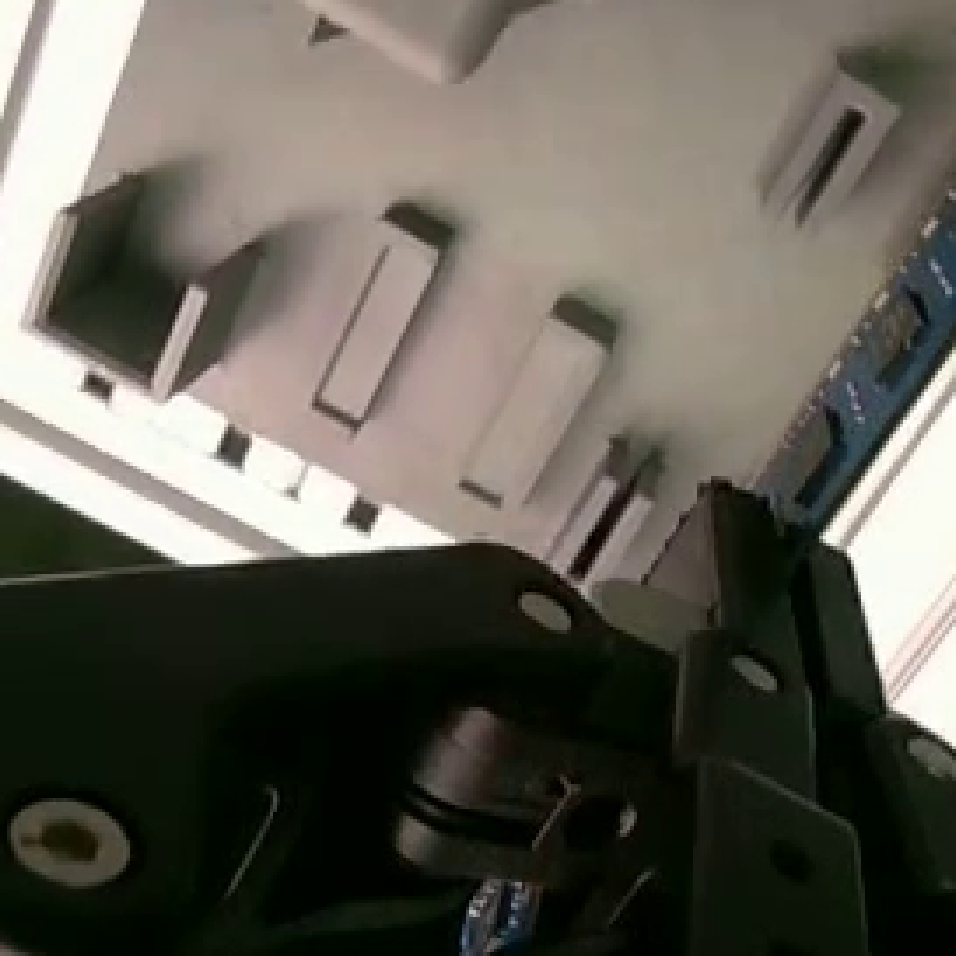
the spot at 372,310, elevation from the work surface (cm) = 1.6
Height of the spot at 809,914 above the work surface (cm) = 28.8
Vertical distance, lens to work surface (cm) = 36.0
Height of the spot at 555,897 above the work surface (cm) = 27.3
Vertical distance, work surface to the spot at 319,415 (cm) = 1.8
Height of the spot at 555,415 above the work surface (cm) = 1.8
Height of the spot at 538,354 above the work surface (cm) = 1.7
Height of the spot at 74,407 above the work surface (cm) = 0.0
